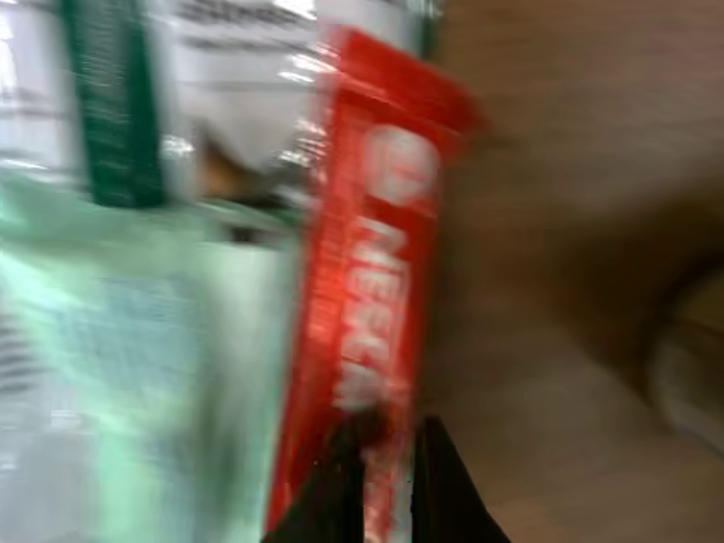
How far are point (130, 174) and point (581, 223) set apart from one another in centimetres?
12.6

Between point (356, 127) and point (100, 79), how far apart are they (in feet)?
0.21

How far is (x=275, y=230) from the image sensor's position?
0.13m

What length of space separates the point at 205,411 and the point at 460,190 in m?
0.09

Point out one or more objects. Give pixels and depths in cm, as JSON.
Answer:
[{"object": "red packet", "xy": [365, 258], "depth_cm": 9.7}]

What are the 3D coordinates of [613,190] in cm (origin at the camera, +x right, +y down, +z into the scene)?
(7.7, -2.5, 14.6)

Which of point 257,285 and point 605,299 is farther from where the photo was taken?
point 605,299

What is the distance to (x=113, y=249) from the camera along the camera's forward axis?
0.12 metres

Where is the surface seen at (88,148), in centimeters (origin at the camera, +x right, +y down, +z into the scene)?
(-6.5, -2.9, 11.9)

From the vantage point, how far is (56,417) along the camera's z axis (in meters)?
0.13

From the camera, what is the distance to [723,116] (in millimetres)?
145

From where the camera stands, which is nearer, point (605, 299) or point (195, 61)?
point (195, 61)

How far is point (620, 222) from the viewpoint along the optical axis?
5.86 inches

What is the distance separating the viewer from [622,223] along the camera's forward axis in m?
0.15

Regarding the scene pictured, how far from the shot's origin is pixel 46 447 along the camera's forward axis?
0.446 ft

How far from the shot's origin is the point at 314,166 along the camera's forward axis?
127mm

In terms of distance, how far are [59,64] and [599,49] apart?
138mm

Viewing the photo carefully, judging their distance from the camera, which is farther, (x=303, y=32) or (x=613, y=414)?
(x=613, y=414)
